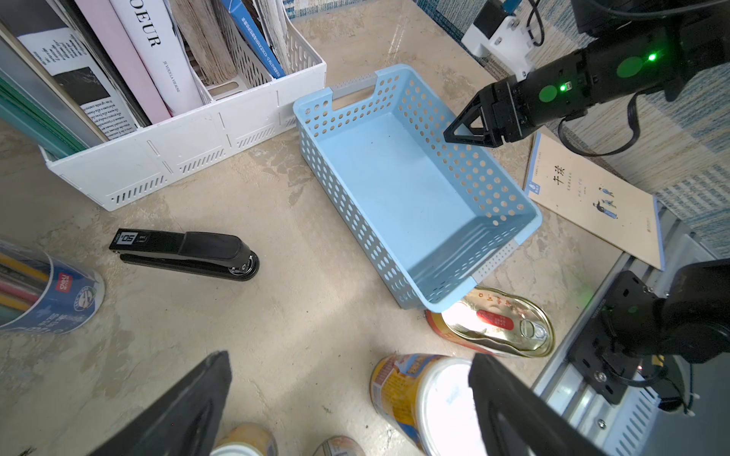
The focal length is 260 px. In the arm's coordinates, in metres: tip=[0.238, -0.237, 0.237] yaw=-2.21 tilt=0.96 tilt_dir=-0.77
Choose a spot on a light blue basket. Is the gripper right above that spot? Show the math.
Light blue basket: pixel (437, 212)
Spot straight below the gripper: (320, 364)
Gap right in the image ~ 0.171 m
Gap up in the image ~ 0.197 m
Image right, in the arm's axes = (cos(yaw), sin(yaw)) = (cos(-2.21), sin(-2.21)) = (-0.597, -0.803)
Image up, in the arm's axes = (-sin(yaw), cos(yaw)) = (0.803, -0.597)
Move = gap right * image right + gap up * image up = 0.171 * (-0.597, -0.803) + 0.197 * (0.803, -0.597) = (0.056, -0.255) m
Goal = tip + move = (0.238, -0.237) + (0.056, -0.255) = (0.294, -0.492) m
Length of the move = sqrt(0.056**2 + (-0.255)**2) = 0.261 m
Lined up (within 0.02 m)? 0.261 >= 0.02, so no
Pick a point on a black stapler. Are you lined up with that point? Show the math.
Black stapler: pixel (206, 254)
Spot straight below the gripper: (320, 364)
Gap right in the image ~ -0.125 m
Gap up in the image ~ 0.096 m
Image right, in the arm's axes = (cos(yaw), sin(yaw)) = (cos(-2.21), sin(-2.21)) = (-0.597, -0.803)
Image up, in the arm's axes = (-sin(yaw), cos(yaw)) = (0.803, -0.597)
Move = gap right * image right + gap up * image up = -0.125 * (-0.597, -0.803) + 0.096 * (0.803, -0.597) = (0.152, 0.043) m
Goal = tip + move = (0.238, -0.237) + (0.152, 0.043) = (0.390, -0.194) m
Length of the move = sqrt(0.152**2 + 0.043**2) = 0.158 m
Lined up (within 0.02 m)? 0.158 >= 0.02, so no
